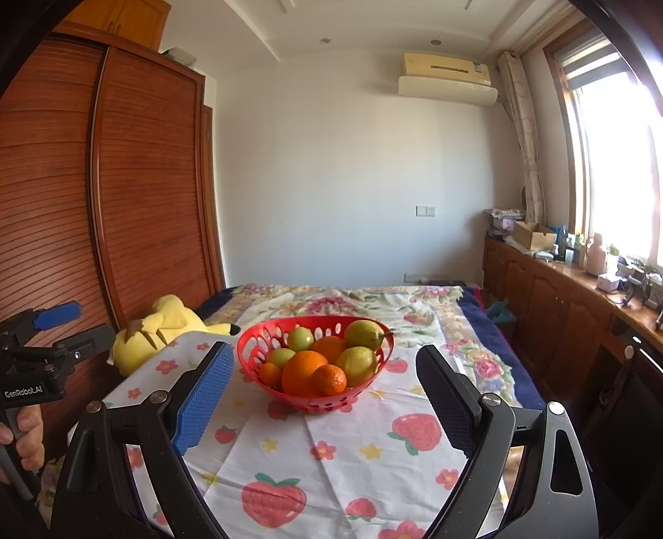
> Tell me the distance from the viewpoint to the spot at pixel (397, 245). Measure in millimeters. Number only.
2144
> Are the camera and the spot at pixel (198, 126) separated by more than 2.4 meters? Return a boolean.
false
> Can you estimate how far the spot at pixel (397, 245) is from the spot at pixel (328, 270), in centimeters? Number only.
65.8
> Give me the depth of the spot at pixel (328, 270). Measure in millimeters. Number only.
2322
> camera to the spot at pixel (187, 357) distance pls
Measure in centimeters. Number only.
49.6
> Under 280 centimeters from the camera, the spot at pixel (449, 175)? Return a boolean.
true
